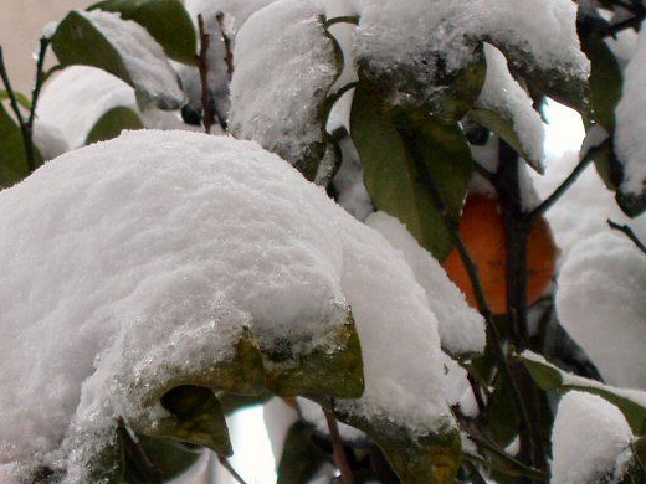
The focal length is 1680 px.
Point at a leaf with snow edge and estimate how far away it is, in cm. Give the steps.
Position in the image: (405, 173)
Edges: (357, 91), (452, 246)
Size in the image = sqrt((452 - 357)^2 + (246 - 91)^2) = 182 px
Physical size ≈ 7.1 cm
Distance from the camera = focal length * physical size / size in the image = 1680 * 7.1 / 182 = 65.5 cm
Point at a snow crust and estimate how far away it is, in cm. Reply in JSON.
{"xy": [112, 315], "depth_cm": 46.1}
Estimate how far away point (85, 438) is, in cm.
45.3
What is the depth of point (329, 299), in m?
0.45
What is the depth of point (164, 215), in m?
0.48
